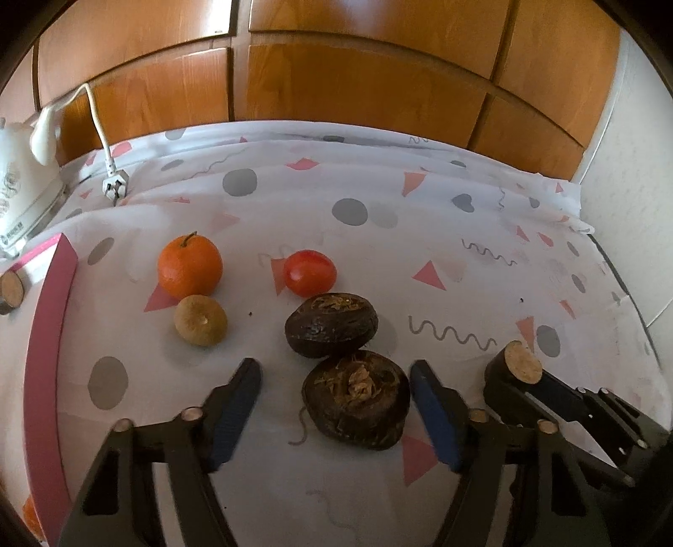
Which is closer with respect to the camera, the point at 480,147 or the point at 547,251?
the point at 547,251

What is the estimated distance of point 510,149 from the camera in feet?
1.133

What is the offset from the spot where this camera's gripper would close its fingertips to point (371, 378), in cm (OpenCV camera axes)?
(1.5, -0.1, -3.2)

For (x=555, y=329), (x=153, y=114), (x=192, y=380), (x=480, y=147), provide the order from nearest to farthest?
(x=192, y=380) → (x=555, y=329) → (x=153, y=114) → (x=480, y=147)

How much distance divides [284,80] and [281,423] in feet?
1.193

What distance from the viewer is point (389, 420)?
92 millimetres

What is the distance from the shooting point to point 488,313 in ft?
0.540

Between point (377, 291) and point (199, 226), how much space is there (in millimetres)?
137

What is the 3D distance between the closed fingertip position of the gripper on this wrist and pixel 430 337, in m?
0.061

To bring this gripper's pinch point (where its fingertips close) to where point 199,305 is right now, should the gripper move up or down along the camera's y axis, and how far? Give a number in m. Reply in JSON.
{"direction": "up", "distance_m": 0.029}

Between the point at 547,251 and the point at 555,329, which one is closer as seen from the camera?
the point at 555,329

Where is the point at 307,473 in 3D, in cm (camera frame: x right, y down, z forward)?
(-1.1, 7.6, 9.0)

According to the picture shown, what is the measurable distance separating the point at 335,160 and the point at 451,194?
133mm

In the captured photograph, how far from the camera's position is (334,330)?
10.9 cm

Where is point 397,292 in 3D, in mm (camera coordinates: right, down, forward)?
(41, 0, 164)

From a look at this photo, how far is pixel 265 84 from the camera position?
0.805ft

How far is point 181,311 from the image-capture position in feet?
0.355

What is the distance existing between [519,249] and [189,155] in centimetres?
39.8

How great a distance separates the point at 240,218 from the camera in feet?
0.602

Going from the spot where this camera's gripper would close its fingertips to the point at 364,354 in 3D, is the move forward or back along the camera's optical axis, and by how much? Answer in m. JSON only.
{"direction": "back", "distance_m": 0.019}

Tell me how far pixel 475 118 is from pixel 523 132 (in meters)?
0.122

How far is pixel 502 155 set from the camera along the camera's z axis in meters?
0.356

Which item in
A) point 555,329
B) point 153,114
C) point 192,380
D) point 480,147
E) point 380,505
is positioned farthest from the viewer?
point 480,147

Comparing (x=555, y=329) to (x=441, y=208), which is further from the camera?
(x=441, y=208)

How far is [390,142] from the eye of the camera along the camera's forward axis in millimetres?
315

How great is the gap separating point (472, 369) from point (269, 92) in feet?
1.217

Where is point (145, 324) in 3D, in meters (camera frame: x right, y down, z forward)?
(-0.106, 0.018, 0.117)
